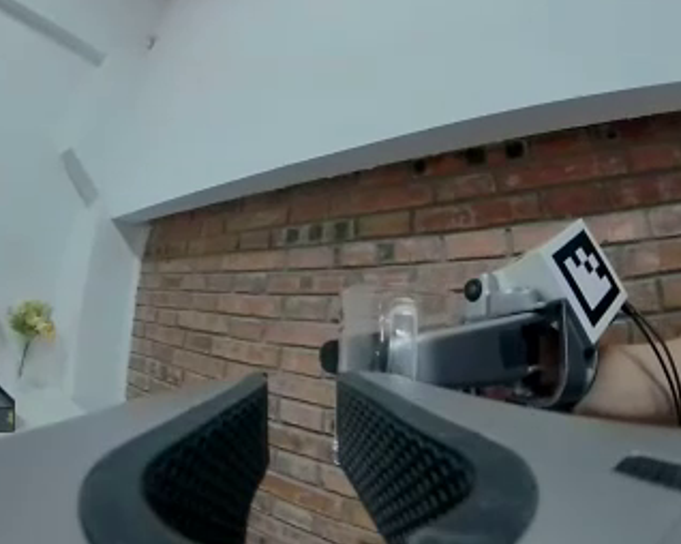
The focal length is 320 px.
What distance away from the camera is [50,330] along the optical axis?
32.37 inches

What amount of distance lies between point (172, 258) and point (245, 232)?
0.34 metres

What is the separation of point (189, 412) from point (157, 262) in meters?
1.14

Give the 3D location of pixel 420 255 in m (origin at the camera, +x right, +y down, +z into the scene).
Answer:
(0.155, -0.029, 0.620)

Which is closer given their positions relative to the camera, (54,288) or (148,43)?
(54,288)

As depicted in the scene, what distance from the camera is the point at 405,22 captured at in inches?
21.58

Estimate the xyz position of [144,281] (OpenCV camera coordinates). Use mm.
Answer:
(-717, 52, 1070)

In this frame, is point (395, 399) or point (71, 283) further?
point (71, 283)

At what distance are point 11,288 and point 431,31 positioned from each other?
143.9cm

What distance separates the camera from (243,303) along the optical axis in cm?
81.8

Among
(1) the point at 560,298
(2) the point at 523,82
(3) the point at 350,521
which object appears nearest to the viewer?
(1) the point at 560,298

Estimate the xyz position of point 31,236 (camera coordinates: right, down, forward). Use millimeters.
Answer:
(-1088, -89, 848)

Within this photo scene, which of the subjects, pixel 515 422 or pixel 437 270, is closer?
pixel 515 422

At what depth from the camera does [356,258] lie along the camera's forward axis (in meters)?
0.68

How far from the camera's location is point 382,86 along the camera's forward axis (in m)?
0.55

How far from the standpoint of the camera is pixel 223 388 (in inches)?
3.91

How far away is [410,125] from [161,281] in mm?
933

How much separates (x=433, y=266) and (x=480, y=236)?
0.337 feet

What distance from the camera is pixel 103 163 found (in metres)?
0.96

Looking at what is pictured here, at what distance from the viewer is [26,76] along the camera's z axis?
0.75m

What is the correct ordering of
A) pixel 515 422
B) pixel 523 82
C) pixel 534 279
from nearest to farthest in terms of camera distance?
1. pixel 515 422
2. pixel 534 279
3. pixel 523 82

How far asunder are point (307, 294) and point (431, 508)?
2.174 feet

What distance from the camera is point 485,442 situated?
0.233ft
